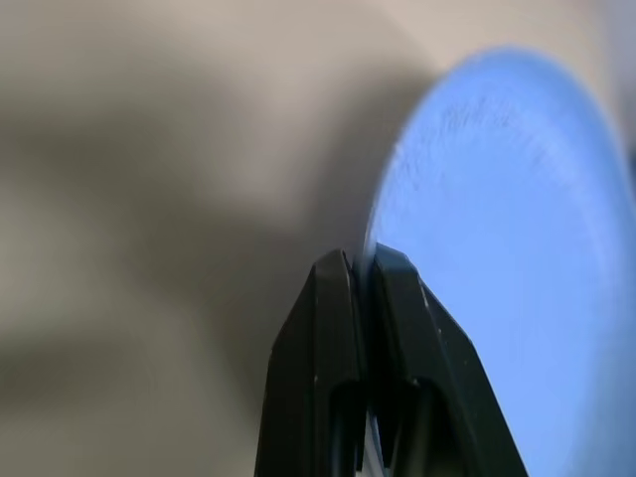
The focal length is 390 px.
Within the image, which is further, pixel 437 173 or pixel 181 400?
pixel 437 173

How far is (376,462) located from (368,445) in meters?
0.01

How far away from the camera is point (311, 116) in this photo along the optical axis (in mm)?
139

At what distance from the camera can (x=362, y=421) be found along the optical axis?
2.51 inches

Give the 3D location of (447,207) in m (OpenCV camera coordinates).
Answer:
(0.046, -0.010, 0.134)

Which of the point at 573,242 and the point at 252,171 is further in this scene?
the point at 573,242

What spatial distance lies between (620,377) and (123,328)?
0.21m

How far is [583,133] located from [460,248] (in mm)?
110

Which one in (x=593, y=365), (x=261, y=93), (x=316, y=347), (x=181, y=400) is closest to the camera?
(x=316, y=347)

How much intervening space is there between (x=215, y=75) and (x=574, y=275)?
7.25 inches

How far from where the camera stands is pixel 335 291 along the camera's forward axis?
0.241ft

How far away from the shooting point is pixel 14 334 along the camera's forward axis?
8.1cm

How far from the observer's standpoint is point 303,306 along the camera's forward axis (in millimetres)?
73

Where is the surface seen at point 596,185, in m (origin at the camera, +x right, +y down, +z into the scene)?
(0.144, -0.027, 0.196)

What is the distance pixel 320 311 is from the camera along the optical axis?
2.73 inches

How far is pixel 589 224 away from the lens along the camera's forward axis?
19.6cm

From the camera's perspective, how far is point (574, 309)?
0.18 metres

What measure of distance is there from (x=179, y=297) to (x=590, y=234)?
201mm

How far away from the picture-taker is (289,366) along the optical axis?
2.49 inches

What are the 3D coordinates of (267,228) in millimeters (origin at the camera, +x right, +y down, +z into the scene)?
(-13, -3, 116)

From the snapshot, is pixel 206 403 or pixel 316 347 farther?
pixel 206 403

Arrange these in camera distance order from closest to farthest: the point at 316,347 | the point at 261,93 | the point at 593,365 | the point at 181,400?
the point at 316,347
the point at 181,400
the point at 261,93
the point at 593,365
